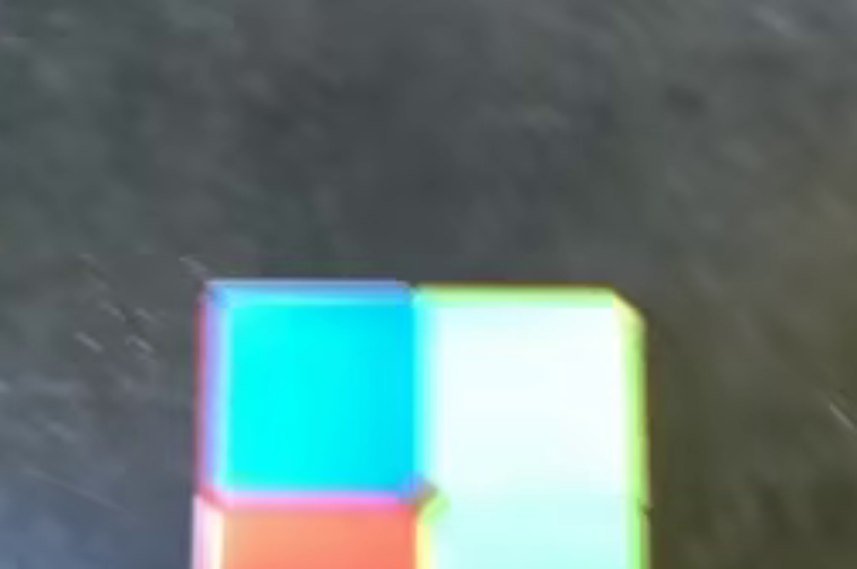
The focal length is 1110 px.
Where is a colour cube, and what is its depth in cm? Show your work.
Position in the image: (425, 411)
Edges: (198, 508), (645, 508)
Apparent span = 645 - 198 = 447 px
Actual span ≈ 5.2 cm
Depth = focal length · actual span / apparent span = 1110 · 5.2 / 447 = 12.9 cm
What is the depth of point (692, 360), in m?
0.184
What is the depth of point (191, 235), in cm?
18.2
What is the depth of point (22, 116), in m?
0.184
